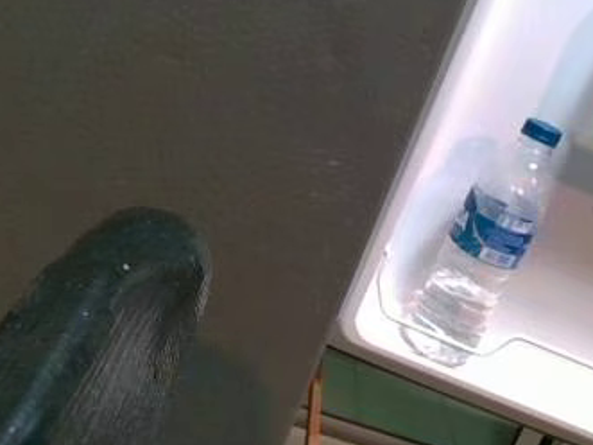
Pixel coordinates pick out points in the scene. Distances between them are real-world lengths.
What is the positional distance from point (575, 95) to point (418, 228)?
169mm

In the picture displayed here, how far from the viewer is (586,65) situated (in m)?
0.561

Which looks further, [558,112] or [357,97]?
[558,112]

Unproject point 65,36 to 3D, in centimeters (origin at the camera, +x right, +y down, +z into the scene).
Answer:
(-6.8, -5.5, 22.1)

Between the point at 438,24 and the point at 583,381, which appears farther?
the point at 583,381

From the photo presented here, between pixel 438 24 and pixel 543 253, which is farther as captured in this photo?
pixel 543 253

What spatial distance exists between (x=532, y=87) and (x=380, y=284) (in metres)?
0.206

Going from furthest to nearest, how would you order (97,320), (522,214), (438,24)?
(522,214) → (438,24) → (97,320)

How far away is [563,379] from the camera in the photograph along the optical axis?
2.091 feet

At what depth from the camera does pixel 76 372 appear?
6.7 cm

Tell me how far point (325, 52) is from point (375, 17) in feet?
0.061

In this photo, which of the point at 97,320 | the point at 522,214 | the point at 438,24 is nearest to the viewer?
the point at 97,320

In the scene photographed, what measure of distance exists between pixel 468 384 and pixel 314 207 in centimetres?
42.1

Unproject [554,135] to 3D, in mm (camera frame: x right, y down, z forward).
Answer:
(196, -65, 539)

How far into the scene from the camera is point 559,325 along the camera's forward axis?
0.642 metres

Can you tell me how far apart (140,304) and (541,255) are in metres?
0.587

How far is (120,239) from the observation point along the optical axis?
0.086 m

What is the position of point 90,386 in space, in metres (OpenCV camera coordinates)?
(-0.018, 0.015, 0.069)

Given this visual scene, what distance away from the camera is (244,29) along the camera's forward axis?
0.719 ft

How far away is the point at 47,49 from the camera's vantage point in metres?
0.223

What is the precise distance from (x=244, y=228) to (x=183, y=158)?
3.0 cm

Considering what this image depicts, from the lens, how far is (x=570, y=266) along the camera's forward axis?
0.622 metres

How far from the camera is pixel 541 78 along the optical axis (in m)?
0.567
